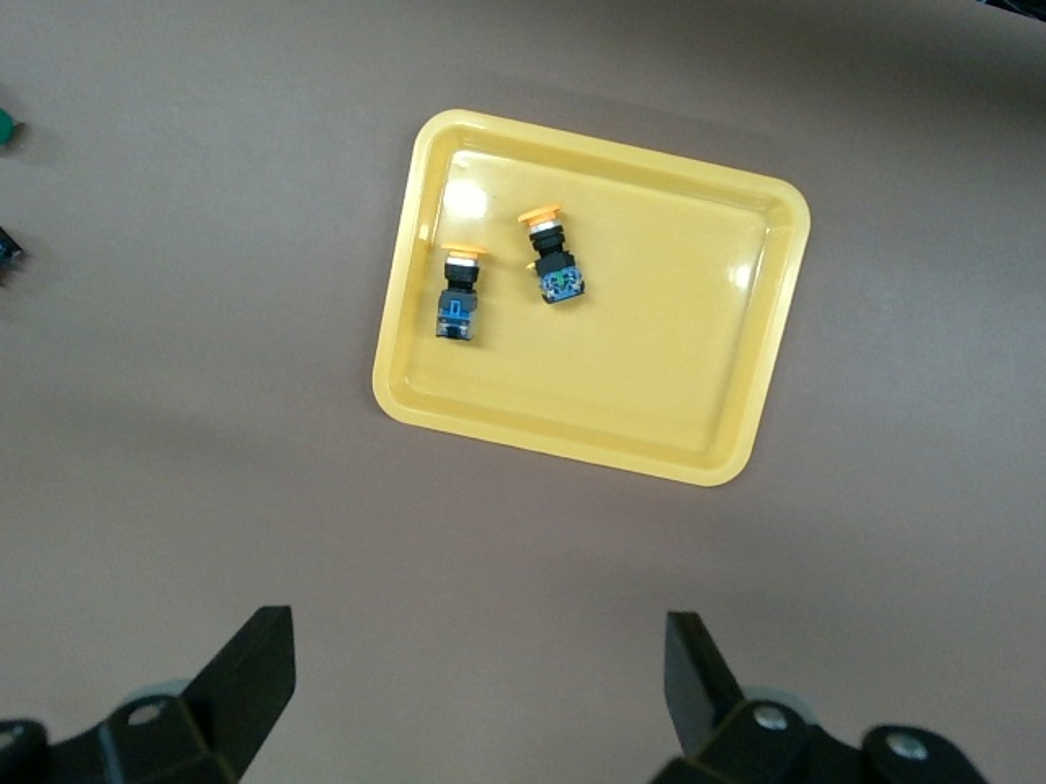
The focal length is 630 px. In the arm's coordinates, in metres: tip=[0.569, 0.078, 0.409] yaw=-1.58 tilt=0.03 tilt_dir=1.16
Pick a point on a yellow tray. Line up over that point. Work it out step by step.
Yellow tray: at (641, 374)
Spot straight below the gripper: (523, 413)
Offset right in the image ~ 0.106 m
Offset up in the image ~ 0.034 m
Image right, in the arm's axes = (cos(yaw), sin(yaw)) = (cos(-1.58), sin(-1.58)) = (-0.009, -1.000)
Image up, in the arm's axes = (-sin(yaw), cos(yaw)) = (1.000, -0.009)
Move = offset right * image right + offset up * image up = 0.106 * (-0.009, -1.000) + 0.034 * (1.000, -0.009) = (0.033, -0.106) m
New position = tip + move = (0.569, 0.078) + (0.033, -0.106) = (0.602, -0.028) m
Length of the move = sqrt(0.033**2 + (-0.106)**2) = 0.111 m
Lined up before the move (within 0.02 m)? 0.111 >= 0.02, so no
